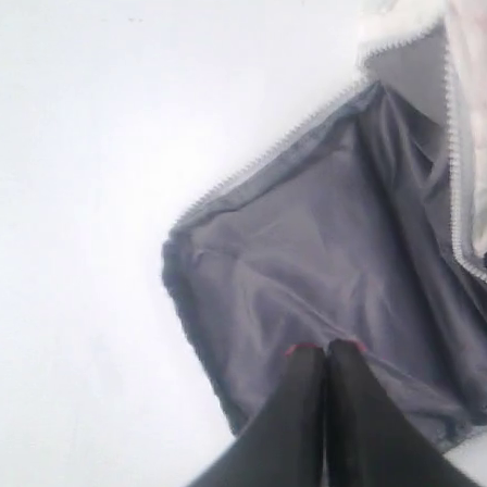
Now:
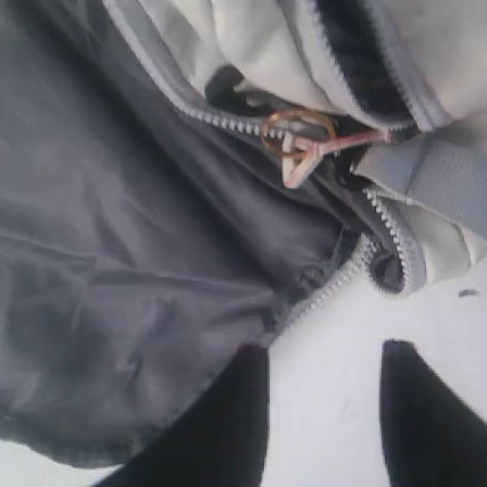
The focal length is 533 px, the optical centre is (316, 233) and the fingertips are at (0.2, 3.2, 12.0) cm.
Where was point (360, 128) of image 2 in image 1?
out of view
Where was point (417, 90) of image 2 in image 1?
out of view
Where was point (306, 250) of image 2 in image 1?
out of view
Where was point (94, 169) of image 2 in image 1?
[369, 272]
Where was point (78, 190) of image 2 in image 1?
[354, 283]
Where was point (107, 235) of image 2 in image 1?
[360, 320]
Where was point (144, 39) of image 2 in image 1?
[462, 214]
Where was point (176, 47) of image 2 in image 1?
[479, 222]
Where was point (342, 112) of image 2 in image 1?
out of view
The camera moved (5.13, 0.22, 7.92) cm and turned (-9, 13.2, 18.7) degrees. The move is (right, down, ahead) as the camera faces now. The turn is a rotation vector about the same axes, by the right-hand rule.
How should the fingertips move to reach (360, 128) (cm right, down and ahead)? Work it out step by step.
In image 1: out of view, so can't triangulate
Depth ≈ 19.4 cm
Right of the camera = (x - centre x) · depth / focal length = (360 - 316) · 19.4 / 533 = 1.6 cm
Down from the camera = (y - centre y) · depth / focal length = (128 - 233) · 19.4 / 533 = -3.8 cm
From the fingertips = (right, down, depth) - fingertips = (1.6, -3.8, 19.4) - (0.2, 3.2, 12.0) = (1.4, -7.0, 7.4) cm
Between the fingers? no
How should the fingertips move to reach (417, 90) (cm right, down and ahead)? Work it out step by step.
In image 1: out of view, so can't triangulate
Depth ≈ 16.6 cm
Right of the camera = (x - centre x) · depth / focal length = (417 - 316) · 16.6 / 533 = 3.1 cm
Down from the camera = (y - centre y) · depth / focal length = (90 - 233) · 16.6 / 533 = -4.5 cm
From the fingertips = (right, down, depth) - fingertips = (3.1, -4.5, 16.6) - (0.2, 3.2, 12.0) = (2.9, -7.7, 4.6) cm
Between the fingers? no
